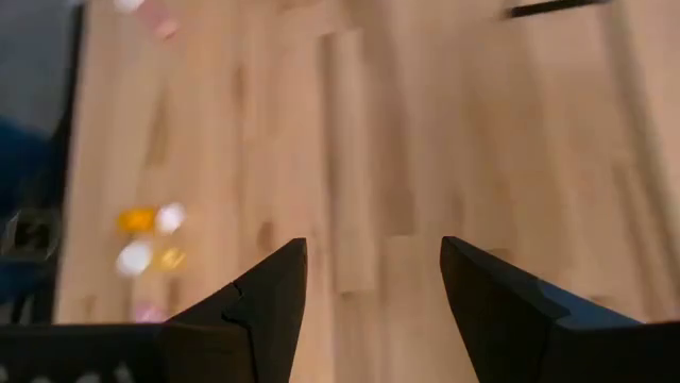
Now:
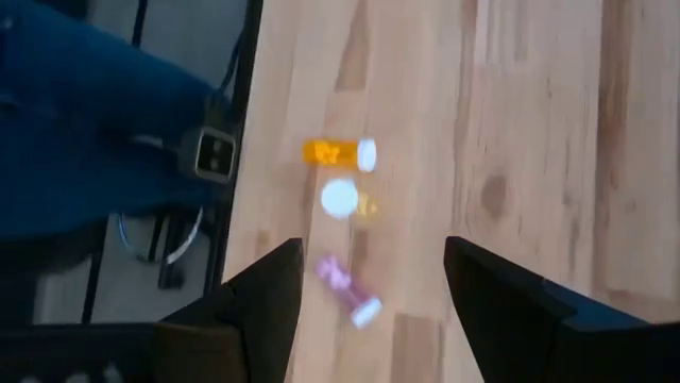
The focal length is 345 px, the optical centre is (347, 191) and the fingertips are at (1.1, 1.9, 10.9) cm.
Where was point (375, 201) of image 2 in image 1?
[182, 252]
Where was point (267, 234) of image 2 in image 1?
[94, 299]
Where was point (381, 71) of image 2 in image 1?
[180, 149]
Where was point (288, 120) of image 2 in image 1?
[106, 196]
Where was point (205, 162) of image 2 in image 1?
[22, 240]
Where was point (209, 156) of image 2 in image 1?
[26, 237]
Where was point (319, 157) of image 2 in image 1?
[133, 225]
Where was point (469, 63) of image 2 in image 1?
[241, 140]
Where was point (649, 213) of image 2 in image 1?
[359, 235]
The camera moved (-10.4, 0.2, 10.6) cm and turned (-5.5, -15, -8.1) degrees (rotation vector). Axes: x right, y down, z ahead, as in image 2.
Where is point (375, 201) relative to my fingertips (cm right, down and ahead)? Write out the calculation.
Match in image 1: (182, 252)
Lens distortion: small
Without the rotation = (182, 252) rotated by (5.5, 15, 8.1) degrees = (280, 199)
Disparity in x = 280 - 375 = -95 px
Pixels from centre = 280 - 347 = -67 px
Depth = (focal length × move right - pixels from centre × move ahead) / disparity = (345 × (-10.4) - (-67) × 10.6) / (-95) = (-3588 - (-710.2)) / (-95) = -2877.8 / (-95) = 30.3 cm
Right of the camera = (x - centre x) × depth / focal length = (375 - 347) × 30.3 / 345 = 2.5 cm
Down from the camera = (y - centre y) × depth / focal length = (201 - 191) × 30.3 / 345 = 0.9 cm
Offset = (right, down, depth) - fingertips = (2.5, 0.9, 30.3) - (1.1, 1.9, 10.9) = (1.4, -1.0, 19.4) cm
Between the fingers? no
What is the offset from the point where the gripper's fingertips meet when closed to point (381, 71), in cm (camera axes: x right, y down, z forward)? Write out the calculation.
Match in image 1: (180, 149)
Lens distortion: small
Without the rotation = (180, 149) rotated by (5.5, 15, 8.1) degrees = (288, 104)
Disparity in x = 288 - 381 = -93 px
Pixels from centre = 288 - 347 = -59 px
Depth = (focal length × move right - pixels from centre × move ahead) / disparity = (345 × (-10.4) - (-59) × 10.6) / (-93) = (-3588 - (-625.4)) / (-93) = -2962.6 / (-93) = 31.9 cm
Right of the camera = (x - centre x) × depth / focal length = (381 - 347) × 31.9 / 345 = 3.1 cm
Down from the camera = (y - centre y) × depth / focal length = (71 - 191) × 31.9 / 345 = -11.1 cm
Offset = (right, down, depth) - fingertips = (3.1, -11.1, 31.9) - (1.1, 1.9, 10.9) = (2.0, -13.0, 21.0) cm
Between the fingers? no
